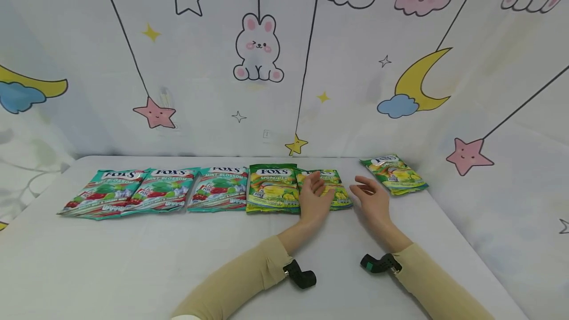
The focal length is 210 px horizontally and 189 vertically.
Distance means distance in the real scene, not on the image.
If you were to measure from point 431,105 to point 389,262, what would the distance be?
451mm

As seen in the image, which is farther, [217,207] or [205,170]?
[205,170]

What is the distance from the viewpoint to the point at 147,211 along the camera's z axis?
46.5 cm

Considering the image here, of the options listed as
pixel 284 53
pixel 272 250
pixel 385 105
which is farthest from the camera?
pixel 385 105

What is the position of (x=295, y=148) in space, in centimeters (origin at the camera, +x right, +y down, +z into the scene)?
(4.1, -4.2, 65.7)

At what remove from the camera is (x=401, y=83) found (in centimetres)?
50.7

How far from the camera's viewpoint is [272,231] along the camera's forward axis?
46.5cm

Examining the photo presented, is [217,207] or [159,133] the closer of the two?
[217,207]

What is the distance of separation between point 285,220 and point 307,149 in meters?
0.273

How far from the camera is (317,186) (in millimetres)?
529

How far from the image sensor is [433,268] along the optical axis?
353 millimetres

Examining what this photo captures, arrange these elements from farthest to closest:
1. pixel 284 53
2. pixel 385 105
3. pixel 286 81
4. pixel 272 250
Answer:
pixel 385 105 → pixel 286 81 → pixel 284 53 → pixel 272 250

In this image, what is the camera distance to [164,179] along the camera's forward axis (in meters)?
0.522

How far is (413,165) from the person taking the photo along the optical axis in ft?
2.307

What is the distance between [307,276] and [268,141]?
15.58 inches

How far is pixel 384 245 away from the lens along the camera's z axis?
1.409ft

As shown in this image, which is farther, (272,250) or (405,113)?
(405,113)

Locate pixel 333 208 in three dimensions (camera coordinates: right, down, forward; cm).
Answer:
(12.5, 13.5, 52.2)

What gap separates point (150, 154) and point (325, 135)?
0.535 meters

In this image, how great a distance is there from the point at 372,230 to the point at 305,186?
6.96 inches

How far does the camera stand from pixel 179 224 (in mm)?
456

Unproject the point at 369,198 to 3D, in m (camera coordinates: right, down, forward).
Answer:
(0.196, 0.098, 0.475)

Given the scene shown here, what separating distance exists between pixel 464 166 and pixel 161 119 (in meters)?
0.763
